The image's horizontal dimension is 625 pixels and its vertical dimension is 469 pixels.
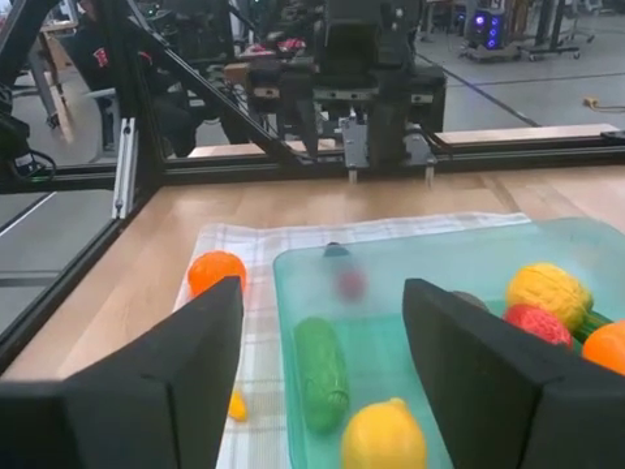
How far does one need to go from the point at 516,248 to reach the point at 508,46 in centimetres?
576.3

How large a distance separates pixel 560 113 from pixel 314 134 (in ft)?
12.43

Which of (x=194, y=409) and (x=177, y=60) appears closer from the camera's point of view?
(x=194, y=409)

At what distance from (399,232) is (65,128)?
4.36 meters

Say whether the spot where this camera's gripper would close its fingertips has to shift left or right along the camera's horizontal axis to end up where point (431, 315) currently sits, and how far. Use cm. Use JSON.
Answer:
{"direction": "right", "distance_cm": 2.3}

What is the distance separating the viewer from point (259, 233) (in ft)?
1.59

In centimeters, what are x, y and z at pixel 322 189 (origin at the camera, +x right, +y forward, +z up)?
(1.3, 60.0, 6.4)

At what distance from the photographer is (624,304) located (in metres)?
0.32

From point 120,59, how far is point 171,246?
279 millimetres

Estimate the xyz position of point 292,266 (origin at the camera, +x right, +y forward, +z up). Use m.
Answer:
(-0.016, 0.325, -0.024)

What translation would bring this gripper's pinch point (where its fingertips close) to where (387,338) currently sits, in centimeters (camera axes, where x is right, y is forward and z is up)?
(5.4, 22.4, -6.3)

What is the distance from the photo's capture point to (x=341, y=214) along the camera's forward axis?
52.8cm

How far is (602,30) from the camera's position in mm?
5425

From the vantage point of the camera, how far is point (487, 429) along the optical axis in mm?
75

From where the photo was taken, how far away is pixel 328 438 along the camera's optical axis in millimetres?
254

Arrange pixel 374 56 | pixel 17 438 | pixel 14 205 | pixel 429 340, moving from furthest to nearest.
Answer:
pixel 14 205 → pixel 374 56 → pixel 429 340 → pixel 17 438

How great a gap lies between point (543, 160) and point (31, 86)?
521.7 centimetres

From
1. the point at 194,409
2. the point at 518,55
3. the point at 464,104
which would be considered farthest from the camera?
the point at 518,55

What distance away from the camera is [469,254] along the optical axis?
1.125ft

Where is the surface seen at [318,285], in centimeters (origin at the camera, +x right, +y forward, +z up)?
(0.4, 33.9, -4.1)

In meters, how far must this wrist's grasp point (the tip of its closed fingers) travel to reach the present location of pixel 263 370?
0.22

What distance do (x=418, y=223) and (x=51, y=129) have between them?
14.507ft

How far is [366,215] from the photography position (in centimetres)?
52.1

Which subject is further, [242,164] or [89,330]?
[242,164]

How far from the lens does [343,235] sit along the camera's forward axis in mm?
480

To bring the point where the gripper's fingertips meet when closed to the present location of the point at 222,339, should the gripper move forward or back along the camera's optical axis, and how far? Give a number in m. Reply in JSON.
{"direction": "back", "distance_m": 0.027}
